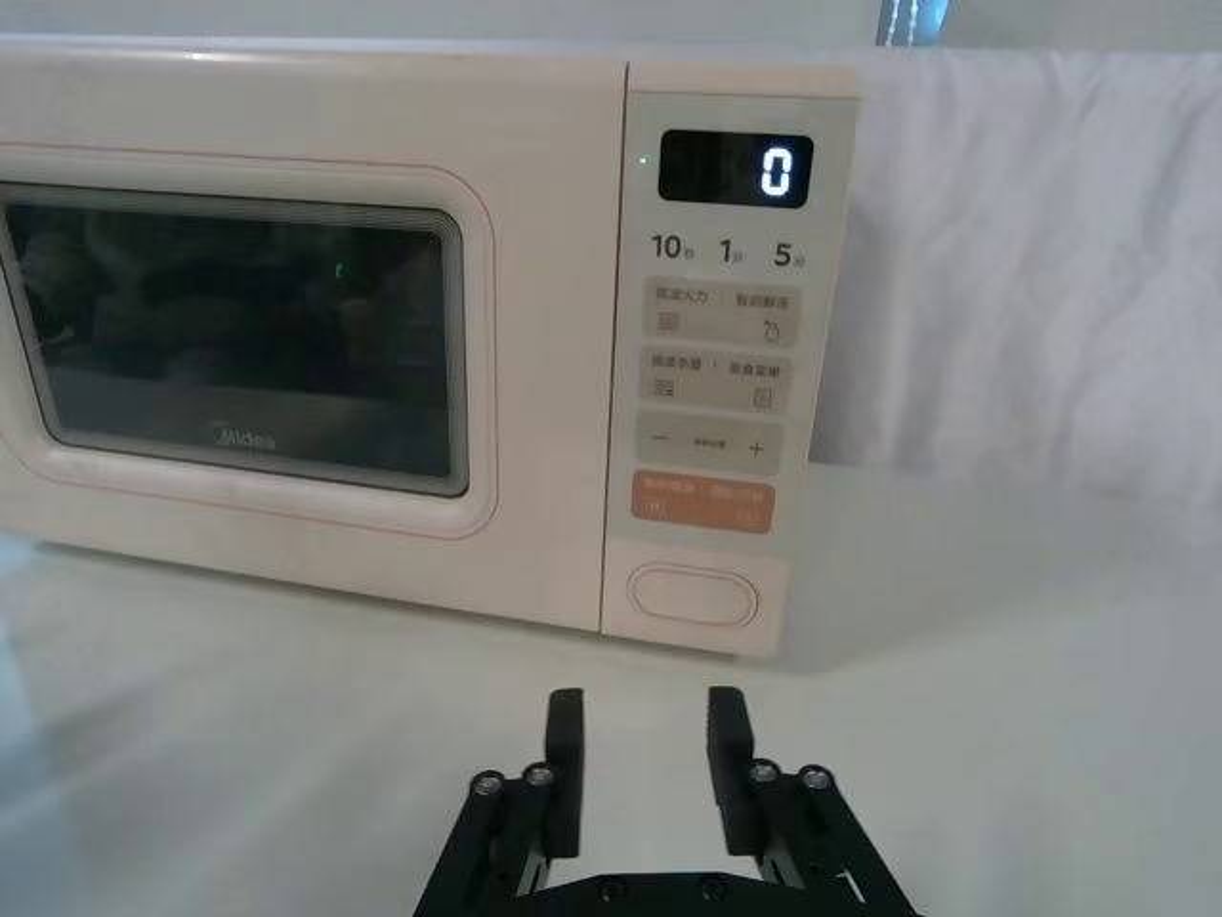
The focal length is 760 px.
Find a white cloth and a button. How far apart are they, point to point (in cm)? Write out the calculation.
White cloth: pixel (1028, 319), depth ~ 59.9 cm
Button: pixel (680, 593), depth ~ 33.3 cm
Difference across the image ~ 34.9 cm
Depth difference = 59.9 - 33.3 = 26.6 cm
Total distance = sqrt(difference across the image**2 + depth difference**2) = sqrt(34.9**2 + 26.6**2) = 43.9 cm
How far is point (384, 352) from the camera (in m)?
0.325
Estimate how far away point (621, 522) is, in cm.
32.6
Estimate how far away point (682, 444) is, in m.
0.307
